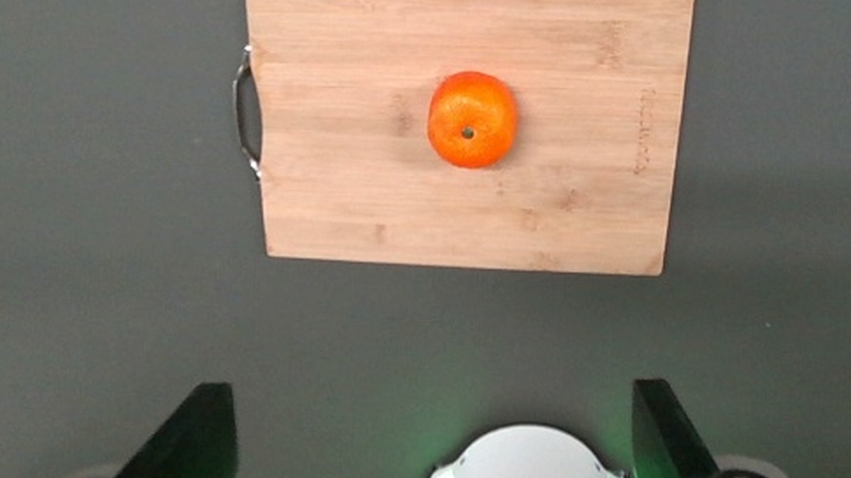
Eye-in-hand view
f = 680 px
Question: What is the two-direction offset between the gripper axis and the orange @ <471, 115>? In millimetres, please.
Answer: 4 millimetres to the right, 71 millimetres up.

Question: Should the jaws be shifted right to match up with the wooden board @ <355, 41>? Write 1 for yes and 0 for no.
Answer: 0

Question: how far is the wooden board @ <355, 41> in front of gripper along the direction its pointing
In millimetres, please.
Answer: 362 millimetres.

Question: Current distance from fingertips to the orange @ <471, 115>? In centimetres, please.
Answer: 32.1 centimetres.

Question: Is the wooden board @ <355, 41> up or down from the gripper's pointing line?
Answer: Up.

